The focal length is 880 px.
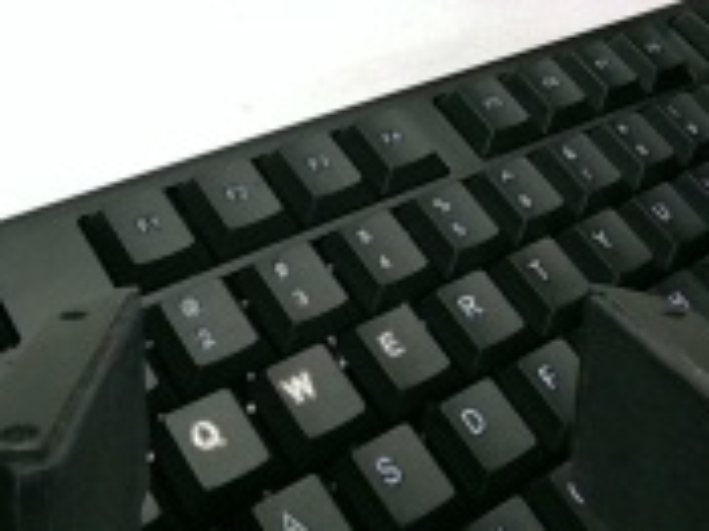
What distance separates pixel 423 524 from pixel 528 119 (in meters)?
0.098

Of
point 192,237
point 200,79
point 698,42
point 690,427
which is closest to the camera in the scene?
point 690,427

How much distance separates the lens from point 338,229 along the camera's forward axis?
0.544ft

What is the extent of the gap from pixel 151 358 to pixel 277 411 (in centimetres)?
2.2

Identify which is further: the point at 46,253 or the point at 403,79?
the point at 403,79

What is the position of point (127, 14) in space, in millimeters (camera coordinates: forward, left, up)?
(221, 58, 63)

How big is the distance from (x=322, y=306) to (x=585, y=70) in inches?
4.02

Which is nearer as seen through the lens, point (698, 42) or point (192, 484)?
point (192, 484)

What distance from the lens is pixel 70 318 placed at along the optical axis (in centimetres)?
9.5

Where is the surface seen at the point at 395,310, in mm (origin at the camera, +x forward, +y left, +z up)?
(159, -7, -8)

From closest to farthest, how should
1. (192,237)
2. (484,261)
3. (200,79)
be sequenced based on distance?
(192,237) < (484,261) < (200,79)

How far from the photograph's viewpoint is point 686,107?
21.8cm

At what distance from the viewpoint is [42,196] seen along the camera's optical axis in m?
0.180

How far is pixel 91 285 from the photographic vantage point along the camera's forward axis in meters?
0.149

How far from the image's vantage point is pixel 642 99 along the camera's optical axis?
0.222 metres

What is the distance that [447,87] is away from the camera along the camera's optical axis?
0.203 meters

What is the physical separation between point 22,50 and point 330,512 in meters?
0.135

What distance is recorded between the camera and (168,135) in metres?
0.199

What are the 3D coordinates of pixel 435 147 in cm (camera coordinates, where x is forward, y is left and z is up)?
(19.0, -1.7, 2.5)

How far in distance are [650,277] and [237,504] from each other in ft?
0.331

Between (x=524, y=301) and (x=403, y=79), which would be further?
(x=403, y=79)

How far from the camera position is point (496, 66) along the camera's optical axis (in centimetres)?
21.3

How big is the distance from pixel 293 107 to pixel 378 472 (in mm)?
106
